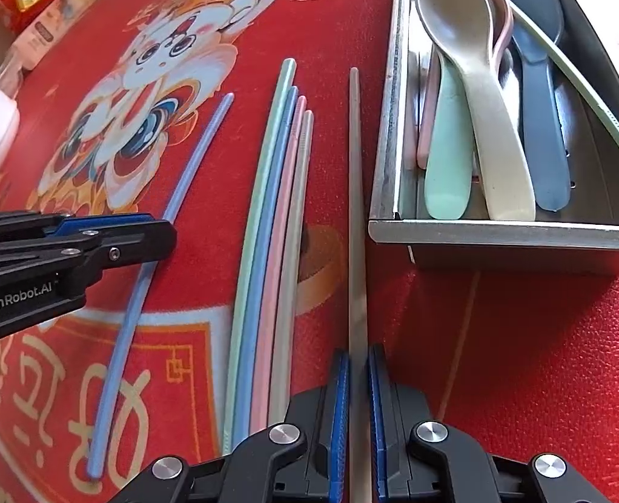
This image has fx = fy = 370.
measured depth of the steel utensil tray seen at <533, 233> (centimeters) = 8
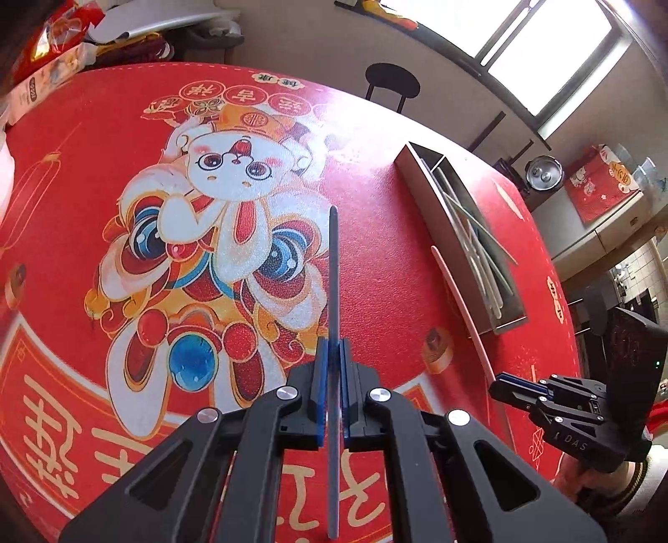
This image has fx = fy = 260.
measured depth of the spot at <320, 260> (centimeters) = 22
